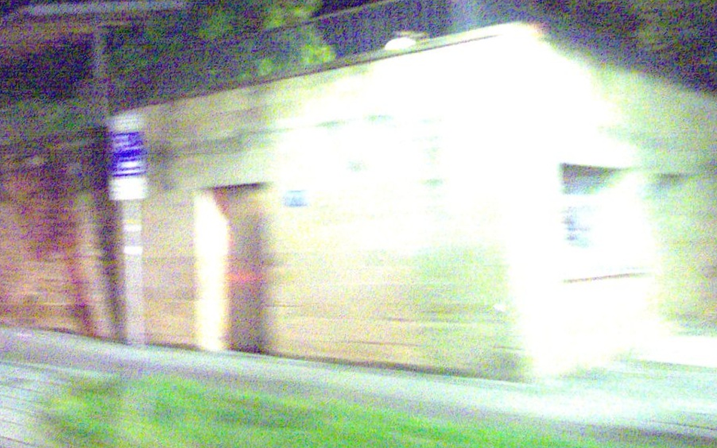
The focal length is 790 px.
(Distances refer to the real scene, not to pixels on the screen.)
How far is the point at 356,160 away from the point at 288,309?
6.41ft

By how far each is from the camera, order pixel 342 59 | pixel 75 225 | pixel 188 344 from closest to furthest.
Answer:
pixel 342 59, pixel 188 344, pixel 75 225

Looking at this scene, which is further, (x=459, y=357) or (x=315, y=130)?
(x=315, y=130)

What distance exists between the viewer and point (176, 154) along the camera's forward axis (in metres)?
10.7

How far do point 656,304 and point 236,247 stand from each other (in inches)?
214

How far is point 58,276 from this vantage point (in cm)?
1187

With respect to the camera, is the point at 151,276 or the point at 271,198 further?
the point at 151,276

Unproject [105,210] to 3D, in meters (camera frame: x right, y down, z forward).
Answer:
(-3.76, -0.20, 11.43)

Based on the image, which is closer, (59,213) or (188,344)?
(188,344)

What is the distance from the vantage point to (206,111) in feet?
34.5

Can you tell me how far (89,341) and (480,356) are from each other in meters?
5.50

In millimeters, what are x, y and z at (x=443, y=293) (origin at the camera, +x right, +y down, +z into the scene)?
(874, 725, 8912)

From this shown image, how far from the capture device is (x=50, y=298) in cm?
1190

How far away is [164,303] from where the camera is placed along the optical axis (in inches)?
421

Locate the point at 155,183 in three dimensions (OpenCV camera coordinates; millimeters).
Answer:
(-2826, -560, 10828)

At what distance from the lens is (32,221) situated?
40.4 ft

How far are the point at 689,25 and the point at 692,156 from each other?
8.84 meters

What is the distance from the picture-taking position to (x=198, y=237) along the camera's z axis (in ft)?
34.4

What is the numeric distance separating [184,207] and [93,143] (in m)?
2.30

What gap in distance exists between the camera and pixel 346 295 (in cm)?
943

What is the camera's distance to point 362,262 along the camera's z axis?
9.38 meters

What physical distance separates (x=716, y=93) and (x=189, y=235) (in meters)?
8.66

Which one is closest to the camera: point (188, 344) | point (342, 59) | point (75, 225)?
point (342, 59)
